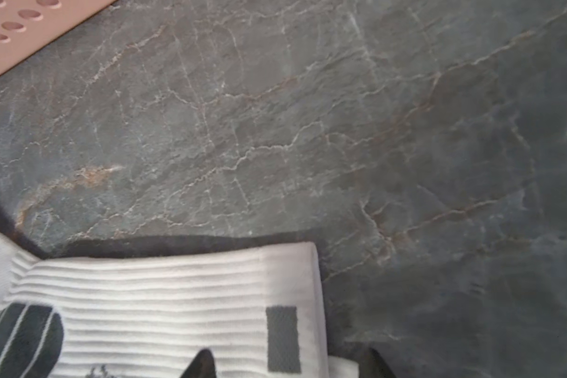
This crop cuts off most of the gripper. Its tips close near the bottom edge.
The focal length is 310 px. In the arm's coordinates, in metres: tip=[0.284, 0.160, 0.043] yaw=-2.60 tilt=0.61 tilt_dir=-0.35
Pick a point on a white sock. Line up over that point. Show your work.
White sock: at (100, 330)
Spot straight below the gripper: (310, 338)
Offset right in the picture ≈ -0.103 m
Offset up in the picture ≈ -0.013 m (as if seen from straight overhead; perspective puts the point's pixel above the landing spot)
Picture right, in the arm's axes = (cos(yaw), sin(yaw)) = (cos(-2.60), sin(-2.60)) = (-0.857, -0.516)
Picture up, in the arm's axes = (-sin(yaw), cos(yaw)) = (0.516, -0.857)
Move = offset right · picture right + offset up · picture up = -0.103 · (-0.857, -0.516) + (-0.013) · (0.516, -0.857) = (0.082, 0.064) m
New position = tip + move = (0.284, 0.160) + (0.082, 0.064) = (0.366, 0.224) m
Distance to move = √(0.082² + 0.064²) = 0.104 m
Lined up before the move (within 0.02 m)? 0.104 ≥ 0.02, so no
